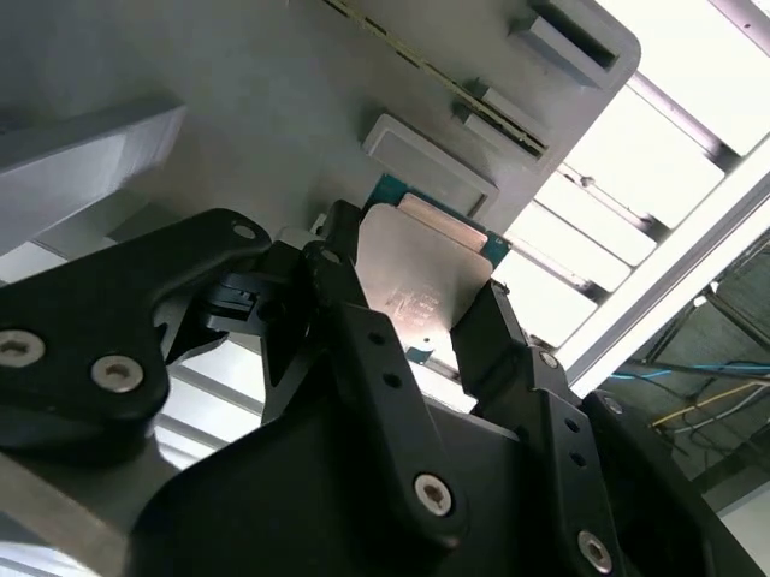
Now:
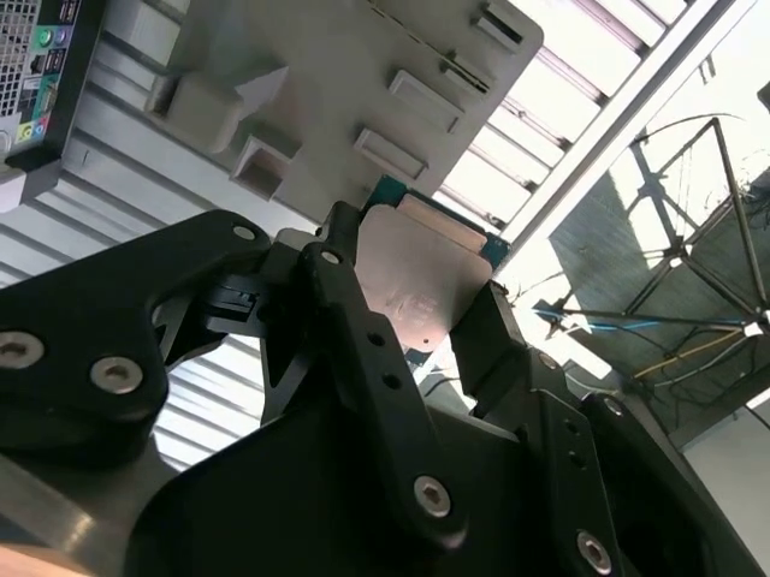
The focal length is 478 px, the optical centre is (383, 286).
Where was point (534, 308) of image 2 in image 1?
hidden
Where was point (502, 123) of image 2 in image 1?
[557, 198]
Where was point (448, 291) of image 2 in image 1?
moved
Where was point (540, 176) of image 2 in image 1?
[615, 279]
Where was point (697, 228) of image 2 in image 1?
[726, 266]
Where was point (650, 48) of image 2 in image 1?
out of view
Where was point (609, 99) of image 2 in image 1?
[739, 158]
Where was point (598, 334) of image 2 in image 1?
[615, 383]
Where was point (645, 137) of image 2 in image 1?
hidden
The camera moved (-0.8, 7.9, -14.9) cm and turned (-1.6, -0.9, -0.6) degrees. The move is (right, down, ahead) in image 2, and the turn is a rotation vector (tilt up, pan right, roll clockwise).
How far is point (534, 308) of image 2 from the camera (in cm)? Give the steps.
Same point in image 1: hidden, so can't triangulate
Depth by eye ≈ 139.3 cm
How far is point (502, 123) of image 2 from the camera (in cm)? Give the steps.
Same point in image 1: (557, 198)
Lens distortion: small
Without the rotation = (557, 198) rotated by (1.6, 0.9, 0.6) degrees = (568, 185)
Disparity in x = 568 - 502 = 66 px
Pixels from centre = 568 - 383 = 185 px
Depth = (focal length * move right - pixels from centre * move ahead) / disparity = (478 * (-0.8) - 185 * (-14.9)) / 66 = (-382.4 - (-2756.5)) / 66 = 2374.1 / 66 = 36.0 cm
